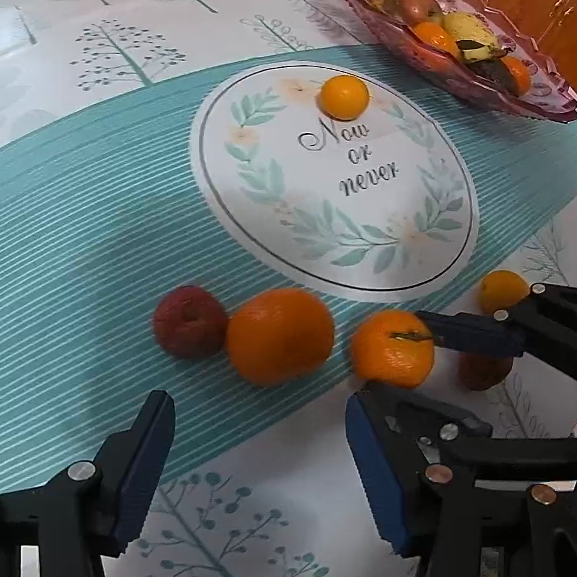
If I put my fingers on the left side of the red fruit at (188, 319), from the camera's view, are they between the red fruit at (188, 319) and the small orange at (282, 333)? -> No
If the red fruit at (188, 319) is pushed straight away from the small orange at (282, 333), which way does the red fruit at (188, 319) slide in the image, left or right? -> Left
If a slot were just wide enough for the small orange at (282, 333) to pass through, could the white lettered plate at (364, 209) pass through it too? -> No
